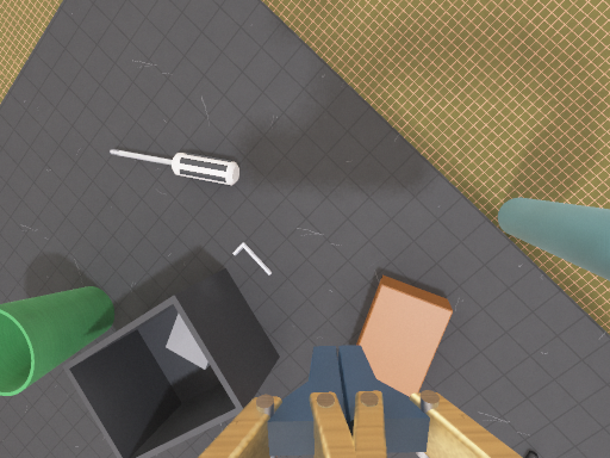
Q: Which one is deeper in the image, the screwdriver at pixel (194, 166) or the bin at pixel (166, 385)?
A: the bin
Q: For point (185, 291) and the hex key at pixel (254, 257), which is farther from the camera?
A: the hex key at pixel (254, 257)
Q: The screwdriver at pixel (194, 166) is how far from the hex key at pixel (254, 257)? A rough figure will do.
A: 98 millimetres
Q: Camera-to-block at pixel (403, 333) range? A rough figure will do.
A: 297 millimetres
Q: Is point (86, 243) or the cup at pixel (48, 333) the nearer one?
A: the cup at pixel (48, 333)
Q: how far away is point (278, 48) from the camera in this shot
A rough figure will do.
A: 322 millimetres
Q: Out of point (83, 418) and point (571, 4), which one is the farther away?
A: point (571, 4)
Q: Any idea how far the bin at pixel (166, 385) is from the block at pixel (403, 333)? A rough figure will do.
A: 250 millimetres
